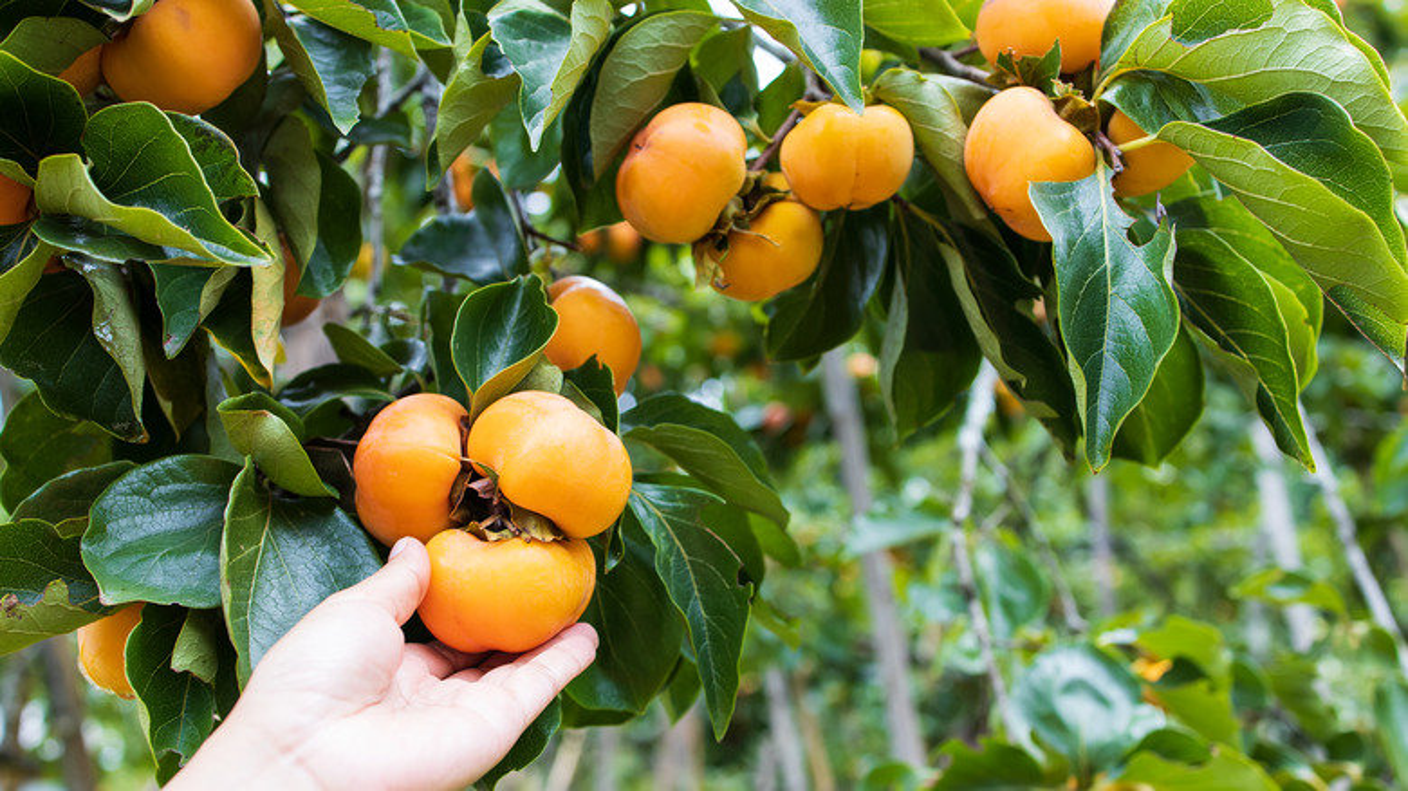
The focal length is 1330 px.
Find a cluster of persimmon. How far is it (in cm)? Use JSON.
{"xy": [753, 204], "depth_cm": 67.1}
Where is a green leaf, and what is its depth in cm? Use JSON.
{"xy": [1107, 304], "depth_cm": 54.4}
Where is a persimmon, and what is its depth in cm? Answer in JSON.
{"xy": [504, 591], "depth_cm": 53.5}
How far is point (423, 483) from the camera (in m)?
0.552
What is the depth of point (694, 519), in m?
0.638
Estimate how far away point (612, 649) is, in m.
0.663
